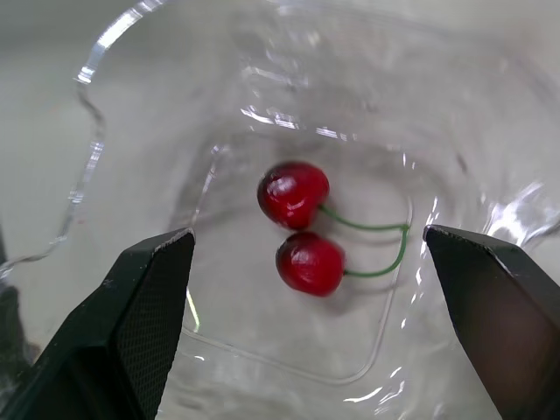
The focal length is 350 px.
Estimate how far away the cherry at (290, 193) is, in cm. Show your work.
Real size ~ 3.0 cm
Endpoints: (273, 221), (309, 164)
Apparent size = sqrt((309 - 273)**2 + (221 - 164)**2) = 67 px
Distance = focal length * real size / apparent size = 350 * 3.0 / 67 = 15.7 cm
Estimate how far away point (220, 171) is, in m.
0.17
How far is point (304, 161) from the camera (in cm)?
17.0
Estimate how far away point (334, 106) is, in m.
0.17
